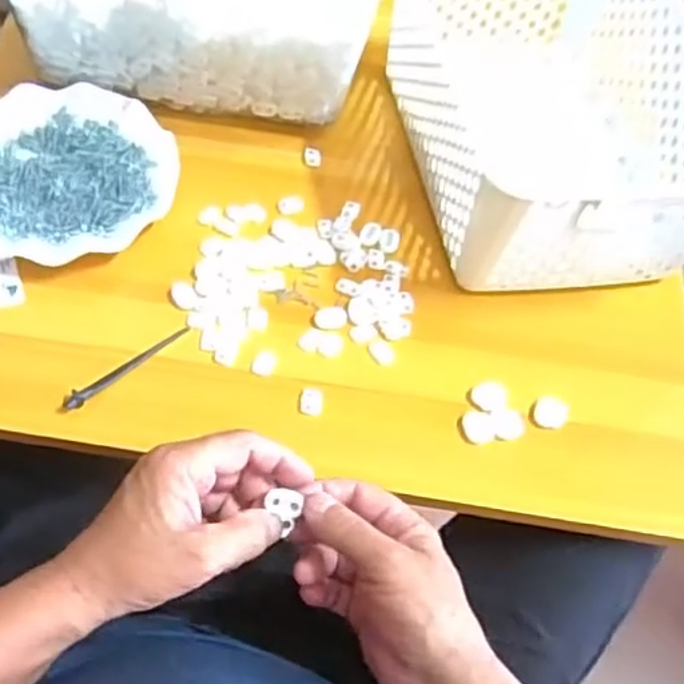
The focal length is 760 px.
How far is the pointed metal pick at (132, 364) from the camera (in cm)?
51.4
